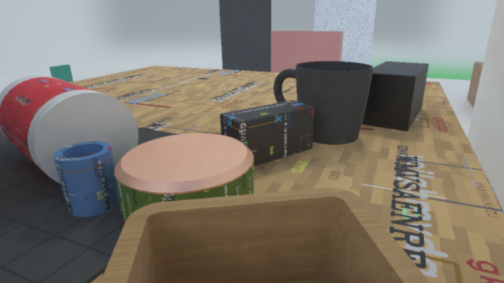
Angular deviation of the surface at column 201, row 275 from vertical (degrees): 0
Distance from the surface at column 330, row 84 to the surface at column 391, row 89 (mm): 96
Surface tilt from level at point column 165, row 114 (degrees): 0
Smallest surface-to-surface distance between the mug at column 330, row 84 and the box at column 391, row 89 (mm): 17
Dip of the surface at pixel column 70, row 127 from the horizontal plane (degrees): 90
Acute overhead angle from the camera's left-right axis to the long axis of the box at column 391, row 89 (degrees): 56
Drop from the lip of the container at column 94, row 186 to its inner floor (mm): 31
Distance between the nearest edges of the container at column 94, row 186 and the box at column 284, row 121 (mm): 88
